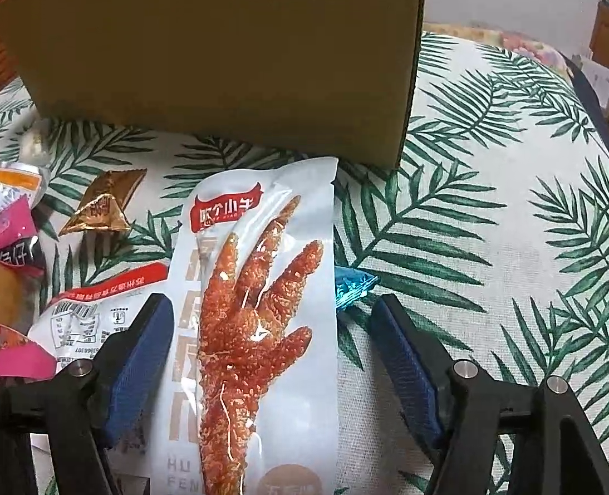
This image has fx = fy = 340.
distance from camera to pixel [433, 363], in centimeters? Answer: 8.1 centimeters
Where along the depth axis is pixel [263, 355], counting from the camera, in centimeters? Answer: 10.2 centimeters
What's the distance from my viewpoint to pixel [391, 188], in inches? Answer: 6.5 inches
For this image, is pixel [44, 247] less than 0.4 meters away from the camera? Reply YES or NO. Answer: YES
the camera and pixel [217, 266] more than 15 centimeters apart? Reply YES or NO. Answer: NO
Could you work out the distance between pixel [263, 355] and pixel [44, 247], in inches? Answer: 5.6 inches
